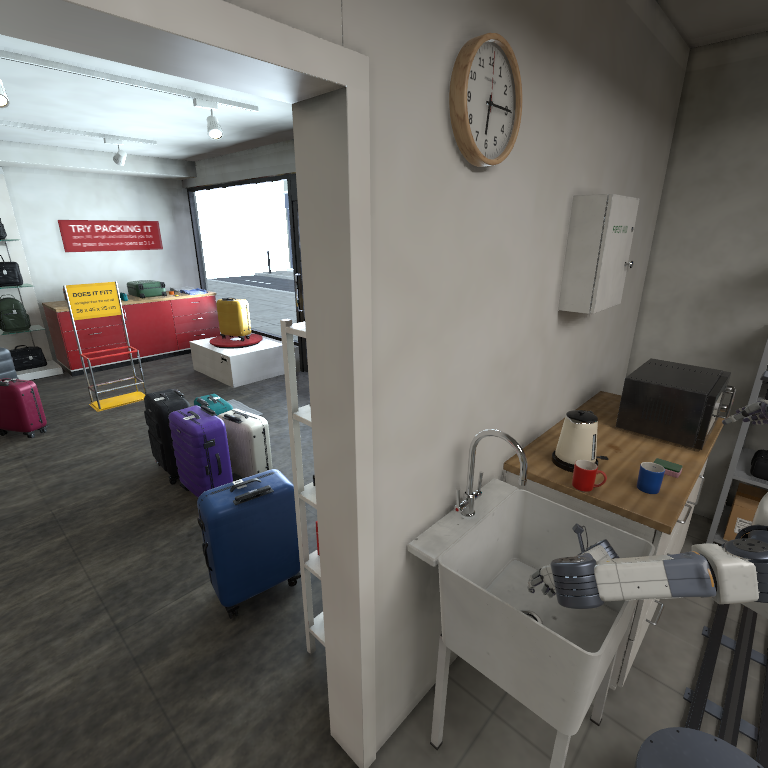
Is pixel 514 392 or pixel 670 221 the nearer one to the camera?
pixel 514 392

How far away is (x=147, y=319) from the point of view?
20.365 ft

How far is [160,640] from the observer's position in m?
2.056

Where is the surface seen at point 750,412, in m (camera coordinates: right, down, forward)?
(1.113, 0.087, 1.319)

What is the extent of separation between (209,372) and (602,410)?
15.856ft

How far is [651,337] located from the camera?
289.3 cm

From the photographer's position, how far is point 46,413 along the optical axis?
4.600 metres

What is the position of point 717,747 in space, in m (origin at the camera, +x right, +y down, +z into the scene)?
(1.073, 1.170, 1.399)

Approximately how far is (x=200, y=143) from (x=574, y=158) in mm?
4845

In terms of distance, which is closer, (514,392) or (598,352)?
(514,392)

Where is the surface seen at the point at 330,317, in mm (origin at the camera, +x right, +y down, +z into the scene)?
(-130, -162, 1059)

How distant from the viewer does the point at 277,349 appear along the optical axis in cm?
567.1

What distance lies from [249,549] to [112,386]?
4.338 m

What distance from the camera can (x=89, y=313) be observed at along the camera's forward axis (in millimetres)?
4624

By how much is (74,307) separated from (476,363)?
470.6 centimetres

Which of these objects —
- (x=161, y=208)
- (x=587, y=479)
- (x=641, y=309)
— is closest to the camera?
(x=587, y=479)

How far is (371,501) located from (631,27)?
2.158m

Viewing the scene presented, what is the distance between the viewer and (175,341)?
6.564 meters

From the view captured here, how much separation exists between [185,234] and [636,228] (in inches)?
264.54

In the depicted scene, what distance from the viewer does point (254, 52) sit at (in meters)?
0.711

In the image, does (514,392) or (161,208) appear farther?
(161,208)

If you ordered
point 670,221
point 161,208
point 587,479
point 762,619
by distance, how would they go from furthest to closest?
point 161,208, point 670,221, point 762,619, point 587,479

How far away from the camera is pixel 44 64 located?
2.570 meters
